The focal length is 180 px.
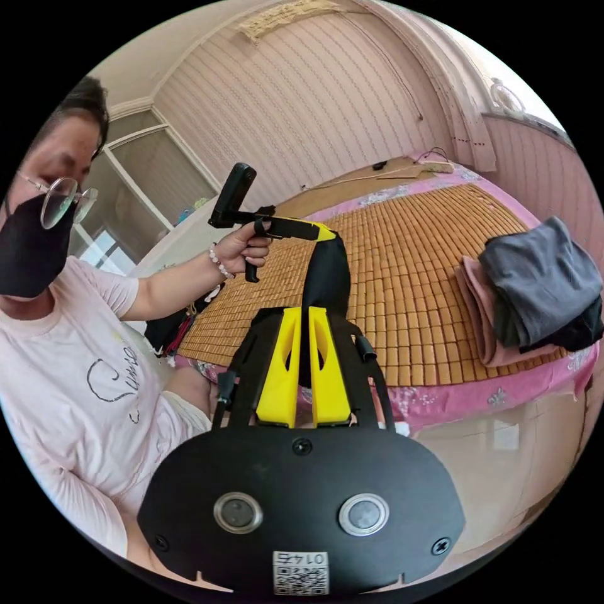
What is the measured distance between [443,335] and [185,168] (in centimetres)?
243.8

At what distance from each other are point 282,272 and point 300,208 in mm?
722

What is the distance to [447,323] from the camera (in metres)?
0.250

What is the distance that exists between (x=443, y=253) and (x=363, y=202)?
0.521 m

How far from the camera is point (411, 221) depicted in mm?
464

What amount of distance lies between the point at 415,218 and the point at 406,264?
0.763 feet

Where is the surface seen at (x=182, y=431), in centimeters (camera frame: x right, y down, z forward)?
(-27.4, 27.8, 28.2)

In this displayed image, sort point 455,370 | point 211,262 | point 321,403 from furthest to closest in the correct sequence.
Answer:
point 211,262, point 455,370, point 321,403

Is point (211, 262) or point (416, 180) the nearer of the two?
point (211, 262)

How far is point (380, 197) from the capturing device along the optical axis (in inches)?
26.35

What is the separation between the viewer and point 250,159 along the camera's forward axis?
1.298 m

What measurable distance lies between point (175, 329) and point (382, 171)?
155.1 centimetres

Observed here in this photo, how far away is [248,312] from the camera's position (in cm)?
60.5

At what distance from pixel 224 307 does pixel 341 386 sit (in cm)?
75.6

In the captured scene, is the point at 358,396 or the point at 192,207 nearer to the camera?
the point at 358,396

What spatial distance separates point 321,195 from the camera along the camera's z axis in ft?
3.578

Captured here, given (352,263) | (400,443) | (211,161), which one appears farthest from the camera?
(211,161)

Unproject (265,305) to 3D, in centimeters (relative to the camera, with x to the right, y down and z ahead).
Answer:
(-12.6, -1.0, 58.7)

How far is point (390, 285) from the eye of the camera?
0.367 metres

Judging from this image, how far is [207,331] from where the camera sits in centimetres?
68.0

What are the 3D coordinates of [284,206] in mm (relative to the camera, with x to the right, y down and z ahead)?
(-171, -918, 1424)

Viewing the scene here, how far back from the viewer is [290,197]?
154.4 cm

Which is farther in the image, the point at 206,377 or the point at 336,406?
the point at 206,377
